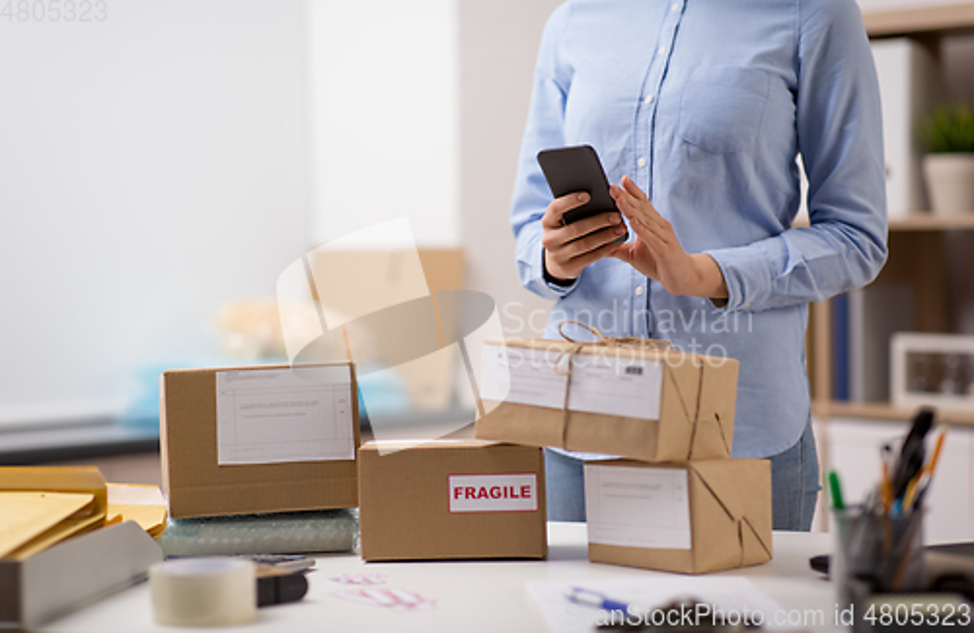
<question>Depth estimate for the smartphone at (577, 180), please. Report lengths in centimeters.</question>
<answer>154.9</answer>
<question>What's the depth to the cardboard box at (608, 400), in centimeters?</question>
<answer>141.1</answer>
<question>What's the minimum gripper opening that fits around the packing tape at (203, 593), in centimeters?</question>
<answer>5.9</answer>
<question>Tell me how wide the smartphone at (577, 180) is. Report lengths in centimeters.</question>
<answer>6.2</answer>
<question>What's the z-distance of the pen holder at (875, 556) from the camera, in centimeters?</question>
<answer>120.7</answer>
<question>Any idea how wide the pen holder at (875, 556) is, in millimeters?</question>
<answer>93</answer>
